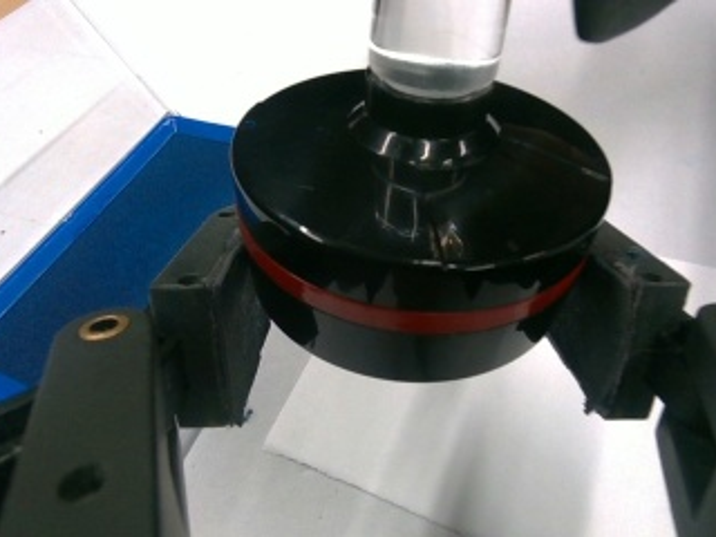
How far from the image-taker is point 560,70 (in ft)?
0.754

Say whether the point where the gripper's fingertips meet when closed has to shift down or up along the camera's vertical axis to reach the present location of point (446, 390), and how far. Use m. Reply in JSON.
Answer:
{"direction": "down", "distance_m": 0.041}

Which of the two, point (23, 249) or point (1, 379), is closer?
point (1, 379)

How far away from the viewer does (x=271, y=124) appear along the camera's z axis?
0.068 meters

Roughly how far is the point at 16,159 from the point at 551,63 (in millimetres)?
272

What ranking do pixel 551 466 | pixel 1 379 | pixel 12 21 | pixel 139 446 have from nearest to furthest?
pixel 139 446, pixel 551 466, pixel 1 379, pixel 12 21

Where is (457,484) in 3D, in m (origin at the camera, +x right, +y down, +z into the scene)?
(0.027, 0.058, 0.129)

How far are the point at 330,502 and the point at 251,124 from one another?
0.105 meters

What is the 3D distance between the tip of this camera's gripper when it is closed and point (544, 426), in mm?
71

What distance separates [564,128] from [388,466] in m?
0.102

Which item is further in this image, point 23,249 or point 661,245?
point 23,249

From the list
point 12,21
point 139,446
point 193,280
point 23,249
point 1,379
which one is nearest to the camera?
point 139,446

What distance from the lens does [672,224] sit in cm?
16.8

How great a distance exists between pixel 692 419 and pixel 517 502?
0.076 metres

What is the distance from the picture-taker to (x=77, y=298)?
17.0 cm

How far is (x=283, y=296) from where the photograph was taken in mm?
64

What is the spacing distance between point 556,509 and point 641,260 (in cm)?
8.1

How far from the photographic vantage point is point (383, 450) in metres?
0.137

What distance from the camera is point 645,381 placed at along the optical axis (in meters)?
0.070

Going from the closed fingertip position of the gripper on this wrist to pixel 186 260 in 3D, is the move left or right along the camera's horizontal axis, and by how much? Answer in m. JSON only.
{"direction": "left", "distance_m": 0.034}

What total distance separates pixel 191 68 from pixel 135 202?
0.124m

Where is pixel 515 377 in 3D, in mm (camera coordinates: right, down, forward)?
(47, 32, 144)

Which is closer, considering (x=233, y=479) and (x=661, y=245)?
(x=233, y=479)

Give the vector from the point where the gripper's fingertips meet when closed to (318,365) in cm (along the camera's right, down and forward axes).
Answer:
(-2.1, 3.6, 4.9)

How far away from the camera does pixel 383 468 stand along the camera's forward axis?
0.134 m

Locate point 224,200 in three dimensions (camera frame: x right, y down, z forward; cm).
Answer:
(-5.1, -2.6, 18.8)

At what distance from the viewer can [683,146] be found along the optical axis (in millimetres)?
189
